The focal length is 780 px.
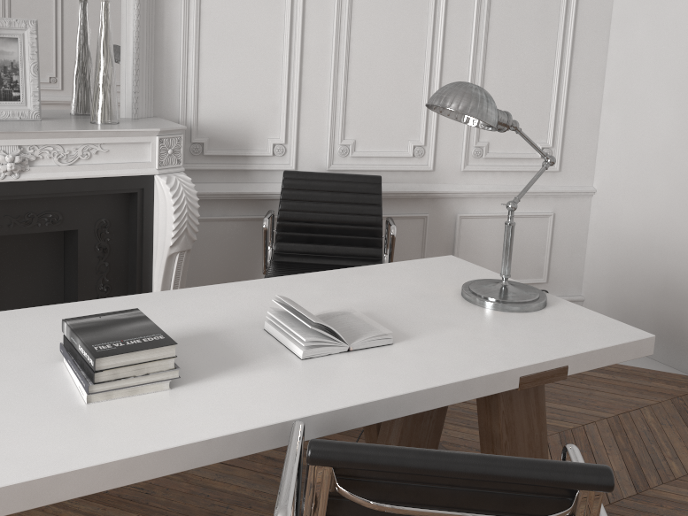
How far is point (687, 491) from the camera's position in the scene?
9.88 ft

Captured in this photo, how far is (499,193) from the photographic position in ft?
14.2

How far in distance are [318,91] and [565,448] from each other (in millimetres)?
2586

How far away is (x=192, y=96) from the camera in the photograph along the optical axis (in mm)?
3689

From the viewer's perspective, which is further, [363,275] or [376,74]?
[376,74]

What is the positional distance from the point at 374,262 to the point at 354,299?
1247mm

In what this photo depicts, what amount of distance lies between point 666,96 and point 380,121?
1.47m

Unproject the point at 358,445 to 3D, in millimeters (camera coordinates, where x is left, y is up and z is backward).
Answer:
(-21, -293, -1279)

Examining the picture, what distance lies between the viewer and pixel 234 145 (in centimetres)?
383

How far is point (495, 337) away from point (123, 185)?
1759 millimetres

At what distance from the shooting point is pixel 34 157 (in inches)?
119

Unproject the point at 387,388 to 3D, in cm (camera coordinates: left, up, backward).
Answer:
(-10, -30, -189)

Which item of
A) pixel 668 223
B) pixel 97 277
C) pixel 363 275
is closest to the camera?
pixel 363 275

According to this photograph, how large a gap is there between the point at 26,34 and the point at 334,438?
2118mm

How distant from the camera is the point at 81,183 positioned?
3.15 m

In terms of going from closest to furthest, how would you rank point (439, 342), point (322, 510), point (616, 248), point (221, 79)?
point (322, 510) < point (439, 342) < point (221, 79) < point (616, 248)

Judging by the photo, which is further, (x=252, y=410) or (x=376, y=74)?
(x=376, y=74)

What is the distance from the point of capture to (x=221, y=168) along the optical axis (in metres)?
3.83

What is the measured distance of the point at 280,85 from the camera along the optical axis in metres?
3.82

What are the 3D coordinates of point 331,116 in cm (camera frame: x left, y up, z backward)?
(6, 72, -392)

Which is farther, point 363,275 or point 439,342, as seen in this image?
point 363,275

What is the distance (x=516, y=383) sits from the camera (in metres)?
2.08

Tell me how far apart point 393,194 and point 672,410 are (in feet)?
5.34
